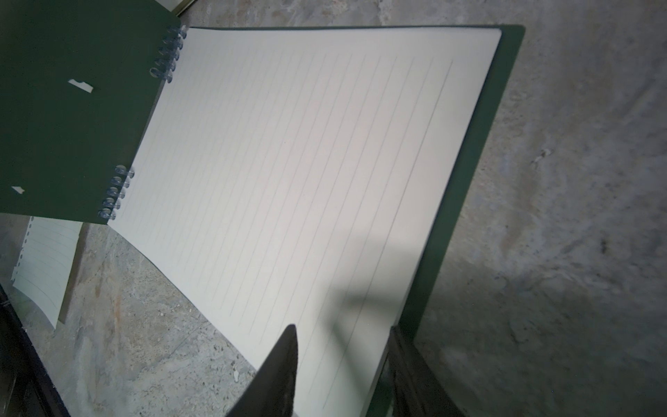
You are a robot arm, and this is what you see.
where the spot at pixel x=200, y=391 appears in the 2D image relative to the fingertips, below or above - Below.
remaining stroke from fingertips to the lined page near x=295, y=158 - 0.074 metres.
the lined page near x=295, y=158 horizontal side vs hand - Left.
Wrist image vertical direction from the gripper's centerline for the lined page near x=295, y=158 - Up.
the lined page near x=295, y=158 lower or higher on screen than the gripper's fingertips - Higher.
